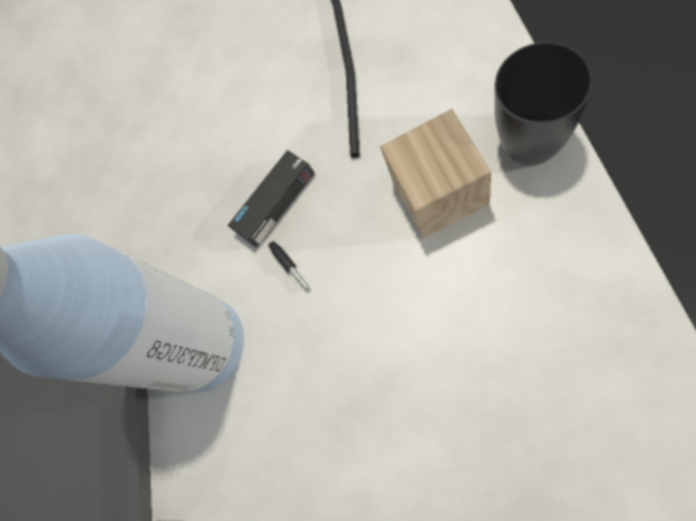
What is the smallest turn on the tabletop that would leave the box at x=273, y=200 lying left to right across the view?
52 degrees
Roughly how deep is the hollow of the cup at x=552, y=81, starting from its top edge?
5.8 cm
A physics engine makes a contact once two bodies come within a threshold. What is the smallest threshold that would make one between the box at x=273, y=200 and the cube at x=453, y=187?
5.2 cm
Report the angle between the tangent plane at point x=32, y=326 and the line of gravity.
28 degrees
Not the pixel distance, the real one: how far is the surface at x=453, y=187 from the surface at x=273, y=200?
12.0 cm
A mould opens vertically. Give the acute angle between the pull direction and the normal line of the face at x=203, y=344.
90 degrees
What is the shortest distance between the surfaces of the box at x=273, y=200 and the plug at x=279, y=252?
0.8 cm
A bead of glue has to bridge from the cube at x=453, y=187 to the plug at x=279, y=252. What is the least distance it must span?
7.6 cm
